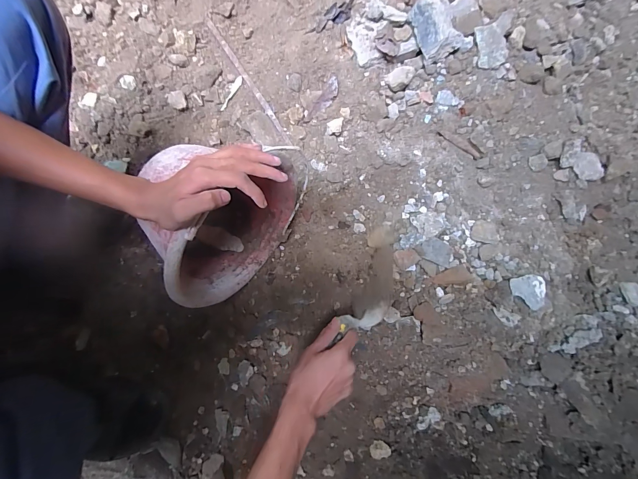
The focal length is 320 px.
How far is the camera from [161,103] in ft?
2.184

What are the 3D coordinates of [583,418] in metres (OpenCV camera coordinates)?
(0.415, 0.281, 0.498)

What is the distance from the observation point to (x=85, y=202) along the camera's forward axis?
22.21 inches

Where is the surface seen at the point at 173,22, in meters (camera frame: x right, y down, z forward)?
(-0.315, -0.468, 0.688)

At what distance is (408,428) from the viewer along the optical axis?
0.590 metres

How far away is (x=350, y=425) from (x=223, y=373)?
0.799 feet

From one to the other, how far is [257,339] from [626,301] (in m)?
0.661

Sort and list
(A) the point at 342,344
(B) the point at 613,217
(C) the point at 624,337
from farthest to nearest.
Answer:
1. (B) the point at 613,217
2. (C) the point at 624,337
3. (A) the point at 342,344

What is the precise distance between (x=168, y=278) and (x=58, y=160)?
0.540ft

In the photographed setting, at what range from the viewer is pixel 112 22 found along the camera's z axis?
66.8 centimetres

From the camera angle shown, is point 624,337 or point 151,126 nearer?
point 624,337

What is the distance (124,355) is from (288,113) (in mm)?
535

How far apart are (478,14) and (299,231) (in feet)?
1.803

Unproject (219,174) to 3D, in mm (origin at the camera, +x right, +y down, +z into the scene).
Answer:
(-108, -71, 344)

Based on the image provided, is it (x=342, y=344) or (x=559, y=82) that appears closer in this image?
(x=342, y=344)

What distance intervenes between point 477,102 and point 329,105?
29.2cm

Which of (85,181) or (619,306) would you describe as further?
(619,306)

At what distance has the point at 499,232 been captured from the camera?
58.7 cm

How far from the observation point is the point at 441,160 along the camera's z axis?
58.5 centimetres

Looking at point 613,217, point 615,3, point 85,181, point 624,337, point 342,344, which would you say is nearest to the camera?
point 85,181

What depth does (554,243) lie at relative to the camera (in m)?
0.563

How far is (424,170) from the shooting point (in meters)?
0.585

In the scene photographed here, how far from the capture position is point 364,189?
63.7 cm
